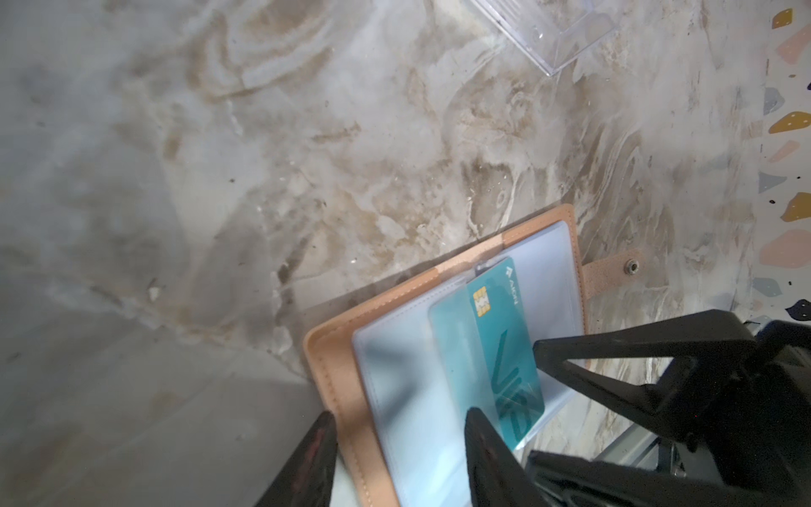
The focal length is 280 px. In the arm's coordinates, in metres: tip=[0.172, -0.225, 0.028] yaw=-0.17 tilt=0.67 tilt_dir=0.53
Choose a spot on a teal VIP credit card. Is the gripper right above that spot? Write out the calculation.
Teal VIP credit card: at (504, 350)
Where the gripper would land: (379, 413)
Error right in the image ≈ 0.065 m
Error up in the image ≈ 0.011 m
Image right, in the arm's axes = (cos(yaw), sin(yaw)) = (cos(-0.17), sin(-0.17)) = (0.986, -0.169)
Image up, in the arm's axes = (-sin(yaw), cos(yaw)) = (0.169, 0.986)
Move = error right * image right + error up * image up = 0.065 * (0.986, -0.169) + 0.011 * (0.169, 0.986) = (0.066, 0.000) m
New position = tip + move = (0.172, -0.225) + (0.066, 0.000) = (0.238, -0.225) m
Length of the move = sqrt(0.066^2 + 0.000^2) = 0.066 m
Lined up (within 0.02 m)? 0.066 >= 0.02, so no
